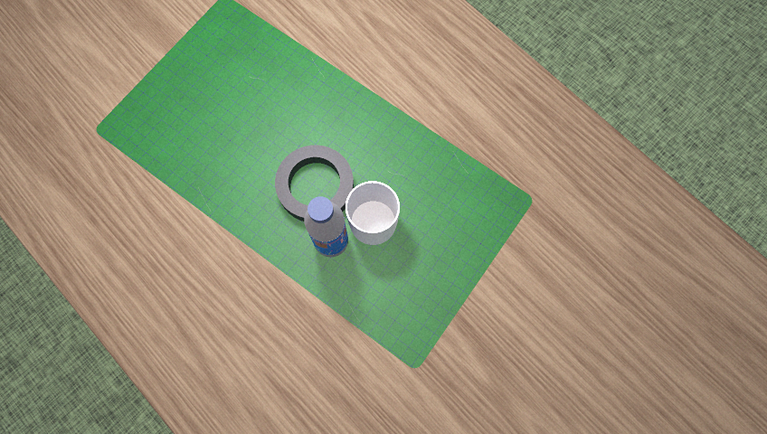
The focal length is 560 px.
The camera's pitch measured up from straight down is 16 deg.
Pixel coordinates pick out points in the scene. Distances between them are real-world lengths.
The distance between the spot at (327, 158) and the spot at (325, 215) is 7.3 in.
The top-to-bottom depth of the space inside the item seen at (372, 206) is 2.9 in.
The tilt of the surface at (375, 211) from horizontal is 0 deg.
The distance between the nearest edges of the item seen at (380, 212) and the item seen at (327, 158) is 0.4 in.
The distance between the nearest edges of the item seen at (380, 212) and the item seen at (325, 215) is 0.2 in.
